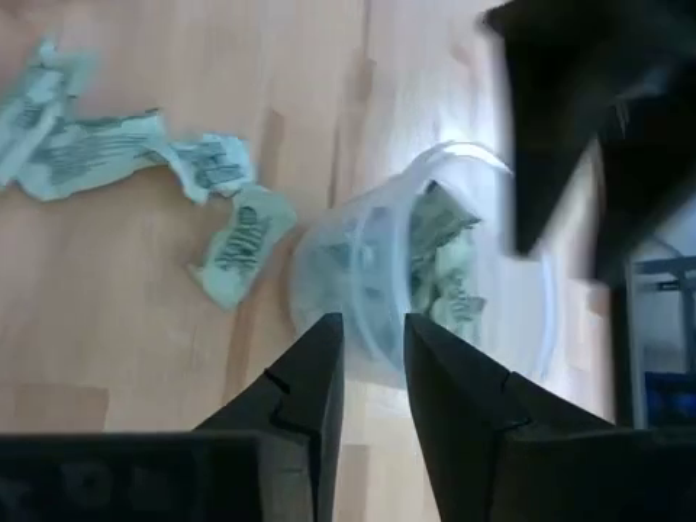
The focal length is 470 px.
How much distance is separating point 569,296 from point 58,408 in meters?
0.391

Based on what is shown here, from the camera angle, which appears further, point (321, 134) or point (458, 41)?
point (458, 41)

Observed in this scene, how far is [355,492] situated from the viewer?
0.765 feet

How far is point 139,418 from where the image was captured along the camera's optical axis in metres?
0.171

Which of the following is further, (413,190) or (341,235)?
(341,235)

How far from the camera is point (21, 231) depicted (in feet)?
0.503

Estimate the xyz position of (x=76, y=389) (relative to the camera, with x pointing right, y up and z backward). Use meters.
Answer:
(-0.092, -0.043, -0.158)

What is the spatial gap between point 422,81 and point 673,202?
19.5cm

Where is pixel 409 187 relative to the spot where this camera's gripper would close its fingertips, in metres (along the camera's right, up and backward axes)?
(0.012, 0.043, -0.054)

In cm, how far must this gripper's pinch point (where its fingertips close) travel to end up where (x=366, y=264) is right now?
6.2

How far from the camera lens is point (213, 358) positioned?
19.2cm

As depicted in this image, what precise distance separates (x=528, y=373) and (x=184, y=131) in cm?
17.6

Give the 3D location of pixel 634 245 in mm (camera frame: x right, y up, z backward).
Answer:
(98, 5, -162)

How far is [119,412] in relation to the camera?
16.6cm

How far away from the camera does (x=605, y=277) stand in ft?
0.549

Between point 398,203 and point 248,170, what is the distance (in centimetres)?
7.9

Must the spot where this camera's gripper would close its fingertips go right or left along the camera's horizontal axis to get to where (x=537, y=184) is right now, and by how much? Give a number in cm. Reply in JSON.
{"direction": "right", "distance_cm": 5.0}

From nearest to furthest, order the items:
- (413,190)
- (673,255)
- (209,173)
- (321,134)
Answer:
(413,190), (209,173), (321,134), (673,255)

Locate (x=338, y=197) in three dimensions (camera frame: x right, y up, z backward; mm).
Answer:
(-5, 33, -250)

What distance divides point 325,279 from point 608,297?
385 mm

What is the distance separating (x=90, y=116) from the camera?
0.564ft

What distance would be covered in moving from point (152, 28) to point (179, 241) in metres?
0.089

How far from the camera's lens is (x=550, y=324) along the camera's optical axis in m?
0.210

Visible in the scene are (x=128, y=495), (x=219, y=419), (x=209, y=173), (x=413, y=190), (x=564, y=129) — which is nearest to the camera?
(x=128, y=495)

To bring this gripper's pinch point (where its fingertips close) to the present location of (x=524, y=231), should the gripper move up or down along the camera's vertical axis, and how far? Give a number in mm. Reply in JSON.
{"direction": "up", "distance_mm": 27}

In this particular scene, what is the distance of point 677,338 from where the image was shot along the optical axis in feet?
9.332

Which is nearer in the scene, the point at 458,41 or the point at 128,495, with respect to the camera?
the point at 128,495
